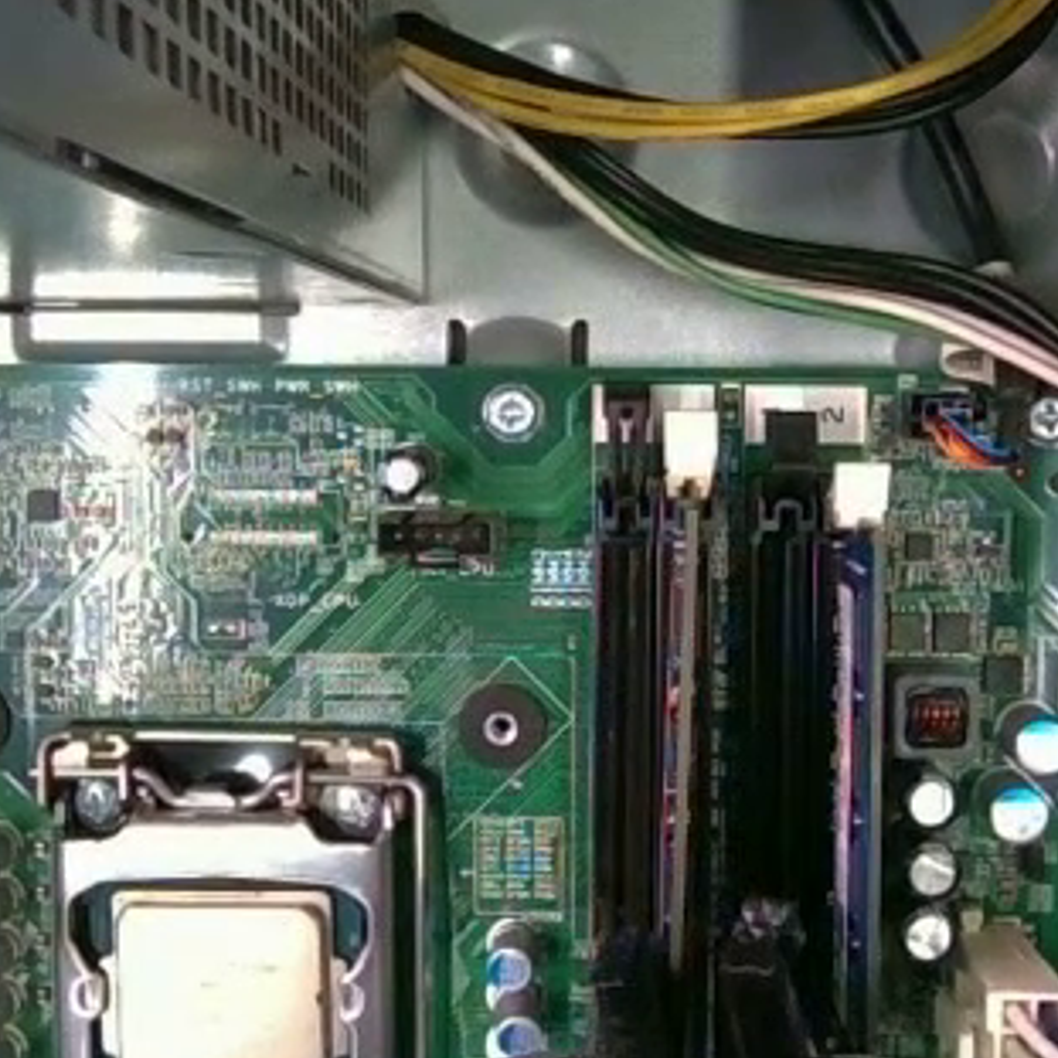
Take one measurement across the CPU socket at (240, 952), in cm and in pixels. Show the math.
True span ≈ 5.0 cm
Opposite edges: (56, 964), (423, 941)
Span in the image = √((423 - 56)² + (964 - 941)²) = 368 px
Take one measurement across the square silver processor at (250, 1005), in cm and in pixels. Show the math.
True span ≈ 3.1 cm
Opposite edges: (110, 1005), (335, 1005)
Span in the image = 335 - 110 = 225 px
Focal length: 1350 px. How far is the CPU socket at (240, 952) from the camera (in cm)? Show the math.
Depth = focal length × true span / span in the image = 1350 × 5.0 / 368 = 18.3 cm
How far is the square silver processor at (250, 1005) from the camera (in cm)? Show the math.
Depth = focal length × true span / span in the image = 1350 × 3.1 / 225 = 18.6 cm
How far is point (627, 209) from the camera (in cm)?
17.4
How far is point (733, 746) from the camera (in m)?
0.169
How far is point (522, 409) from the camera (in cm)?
18.3
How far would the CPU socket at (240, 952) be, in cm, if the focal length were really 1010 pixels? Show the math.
Depth = focal length × true span / span in the image = 1010 × 5.0 / 368 = 13.7 cm
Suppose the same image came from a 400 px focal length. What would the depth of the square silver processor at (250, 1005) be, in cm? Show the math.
Depth = focal length × true span / span in the image = 400 × 3.1 / 225 = 5.5 cm
